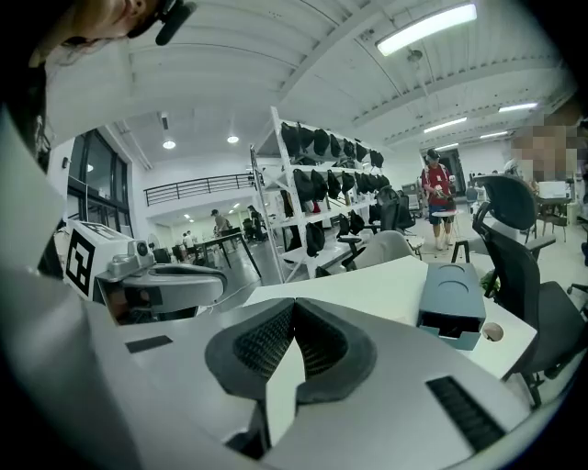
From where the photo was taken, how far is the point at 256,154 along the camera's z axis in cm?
146.4

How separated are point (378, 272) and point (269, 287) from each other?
0.528 meters

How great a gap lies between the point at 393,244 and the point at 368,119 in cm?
301.0

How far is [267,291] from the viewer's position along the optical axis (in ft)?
2.081

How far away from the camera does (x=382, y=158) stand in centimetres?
197.8

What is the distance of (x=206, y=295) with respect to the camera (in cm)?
12.1

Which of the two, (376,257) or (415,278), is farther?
(376,257)

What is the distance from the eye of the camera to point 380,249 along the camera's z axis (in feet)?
3.503

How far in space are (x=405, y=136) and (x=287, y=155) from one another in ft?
15.369

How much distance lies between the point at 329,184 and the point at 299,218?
1.560 feet

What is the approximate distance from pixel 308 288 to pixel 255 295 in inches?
9.93

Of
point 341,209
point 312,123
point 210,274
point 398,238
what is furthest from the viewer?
point 312,123

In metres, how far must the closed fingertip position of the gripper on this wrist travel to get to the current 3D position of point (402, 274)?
0.598

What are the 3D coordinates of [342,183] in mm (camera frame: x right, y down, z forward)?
(490, -500, 1365)

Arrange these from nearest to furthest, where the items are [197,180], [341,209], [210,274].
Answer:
[210,274] → [341,209] → [197,180]

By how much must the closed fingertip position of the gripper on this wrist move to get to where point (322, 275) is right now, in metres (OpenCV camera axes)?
(0.225, 0.301, 0.948)

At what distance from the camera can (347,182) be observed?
1334 millimetres

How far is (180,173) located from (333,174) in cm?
721.8

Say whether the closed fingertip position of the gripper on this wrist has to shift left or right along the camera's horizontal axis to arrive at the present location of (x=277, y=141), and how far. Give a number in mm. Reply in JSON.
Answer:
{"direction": "left", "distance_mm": 181}

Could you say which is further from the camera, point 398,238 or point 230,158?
point 230,158

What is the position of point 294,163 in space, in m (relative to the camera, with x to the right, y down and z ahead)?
(-0.008, -0.677, 1.318)

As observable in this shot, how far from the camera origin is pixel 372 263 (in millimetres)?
1077

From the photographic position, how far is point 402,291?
38.2 cm

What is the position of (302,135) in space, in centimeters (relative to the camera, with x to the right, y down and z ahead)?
(6.3, -80.6, 103.5)

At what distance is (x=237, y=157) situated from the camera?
243.31 inches

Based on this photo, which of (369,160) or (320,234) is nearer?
(320,234)

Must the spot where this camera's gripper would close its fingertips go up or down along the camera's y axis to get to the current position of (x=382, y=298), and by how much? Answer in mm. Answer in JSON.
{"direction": "down", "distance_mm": 169}
